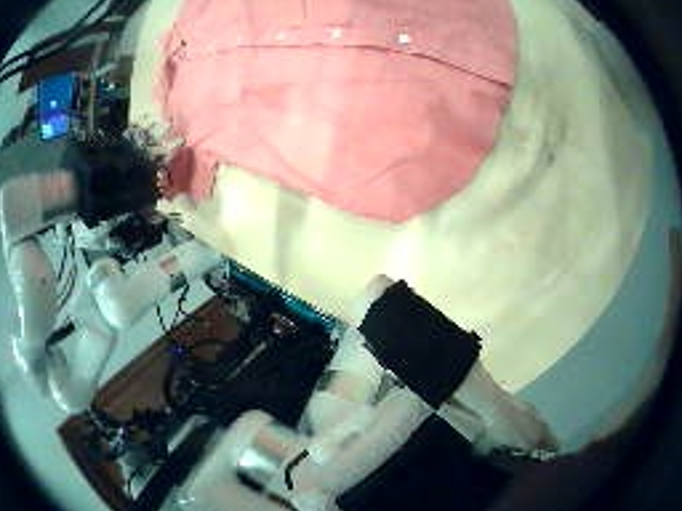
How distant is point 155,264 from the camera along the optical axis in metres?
0.319

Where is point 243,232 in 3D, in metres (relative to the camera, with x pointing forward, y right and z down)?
(0.348, -0.182, -0.042)

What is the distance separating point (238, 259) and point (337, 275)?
22.6 cm

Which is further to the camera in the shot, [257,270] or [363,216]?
[257,270]

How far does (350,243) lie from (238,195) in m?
0.213

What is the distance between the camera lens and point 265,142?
0.797ft

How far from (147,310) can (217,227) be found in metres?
0.235

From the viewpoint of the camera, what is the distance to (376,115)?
19.1 cm

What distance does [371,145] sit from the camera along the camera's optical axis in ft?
0.674

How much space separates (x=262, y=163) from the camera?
24.3cm

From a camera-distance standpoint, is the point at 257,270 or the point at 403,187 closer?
the point at 403,187

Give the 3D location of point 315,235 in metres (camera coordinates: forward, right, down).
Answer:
(0.293, -0.037, -0.029)

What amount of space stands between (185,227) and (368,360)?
533mm

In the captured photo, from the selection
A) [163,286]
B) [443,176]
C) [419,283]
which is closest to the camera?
[443,176]

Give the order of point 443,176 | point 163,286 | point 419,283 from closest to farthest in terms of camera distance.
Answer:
point 443,176 → point 419,283 → point 163,286

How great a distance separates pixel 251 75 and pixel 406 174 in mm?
259

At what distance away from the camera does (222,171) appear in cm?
30.1

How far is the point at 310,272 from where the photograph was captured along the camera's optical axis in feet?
1.084

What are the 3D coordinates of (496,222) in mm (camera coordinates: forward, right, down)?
(196, 179, -36)

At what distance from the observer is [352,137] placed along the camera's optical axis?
0.683 ft

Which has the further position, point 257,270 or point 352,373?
point 257,270

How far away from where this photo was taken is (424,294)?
271mm

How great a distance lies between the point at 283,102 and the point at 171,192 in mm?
303
